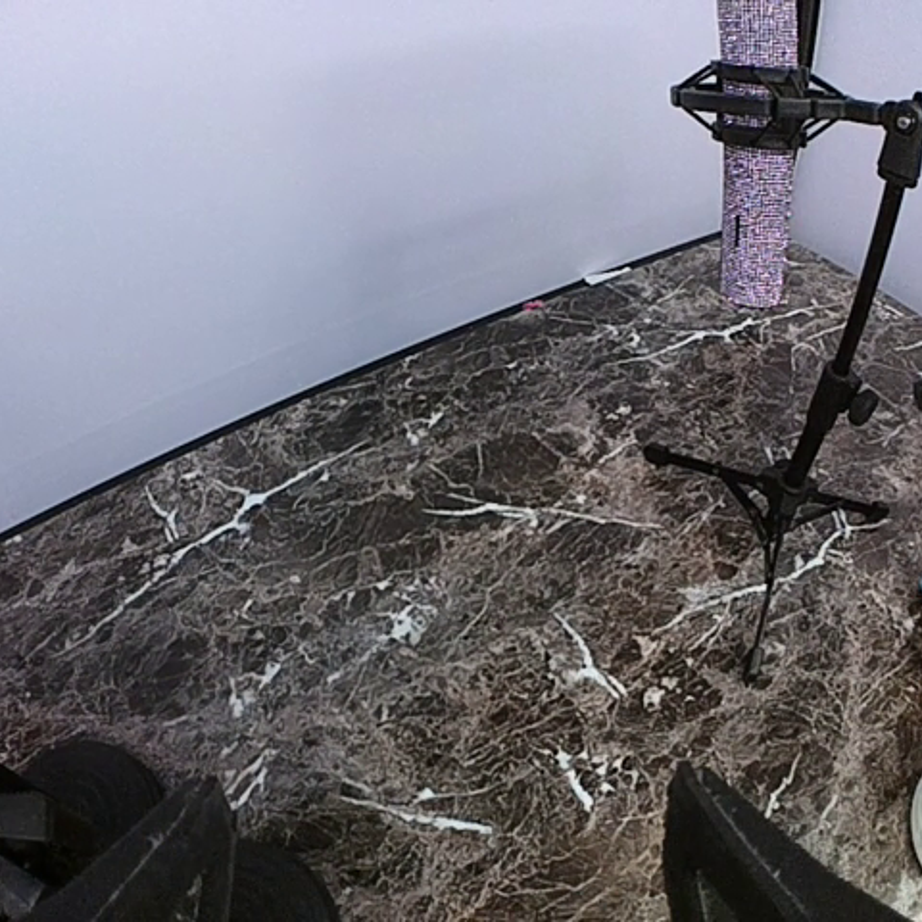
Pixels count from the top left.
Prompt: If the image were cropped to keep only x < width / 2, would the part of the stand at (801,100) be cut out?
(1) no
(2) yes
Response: (2)

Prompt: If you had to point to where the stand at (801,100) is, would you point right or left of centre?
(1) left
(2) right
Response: (2)

